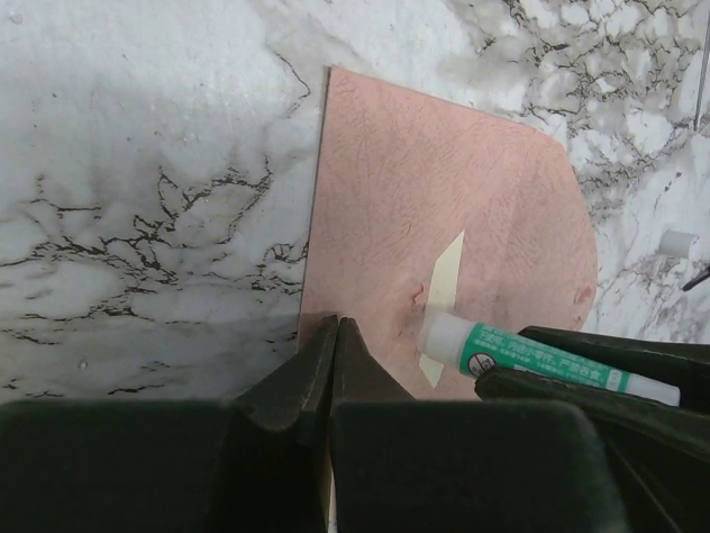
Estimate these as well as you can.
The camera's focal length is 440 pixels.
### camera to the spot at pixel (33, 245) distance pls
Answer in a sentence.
Along the camera's viewing axis, the spot at pixel (33, 245) is 3.8 in out.

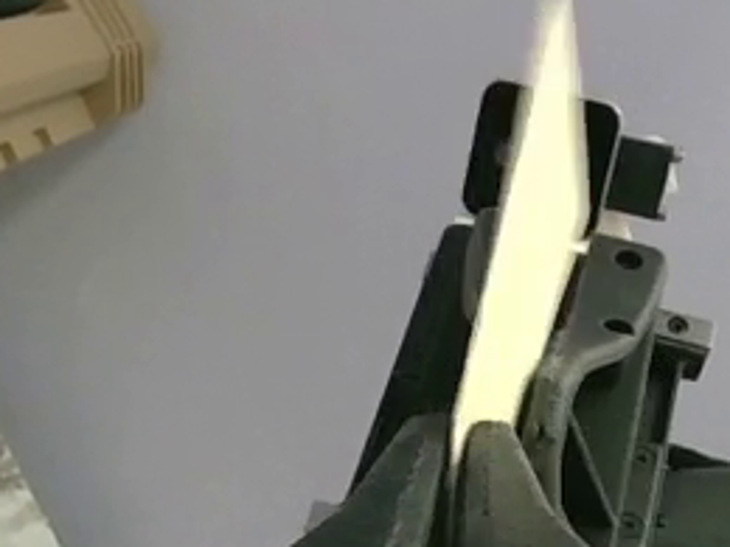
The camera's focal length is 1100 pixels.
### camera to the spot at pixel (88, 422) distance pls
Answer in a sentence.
Along the camera's viewing axis, the spot at pixel (88, 422) is 32.4 in out.

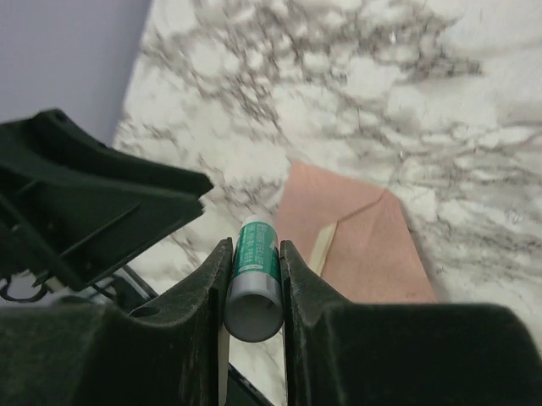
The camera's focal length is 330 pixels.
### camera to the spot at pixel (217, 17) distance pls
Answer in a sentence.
Along the camera's viewing axis, the spot at pixel (217, 17) is 18.6 in out.

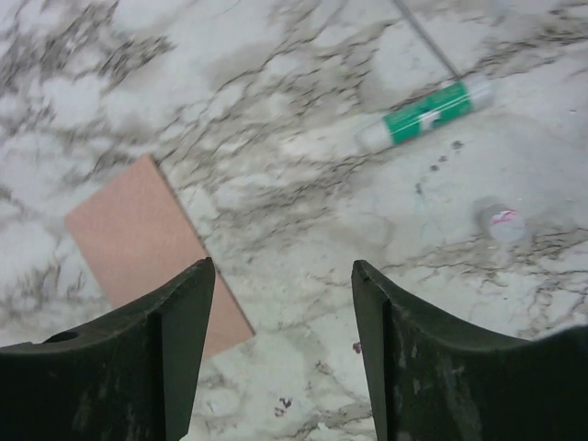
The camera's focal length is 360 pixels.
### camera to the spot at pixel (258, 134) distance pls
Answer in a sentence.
Along the camera's viewing axis, the spot at pixel (258, 134) is 10.1 in out.

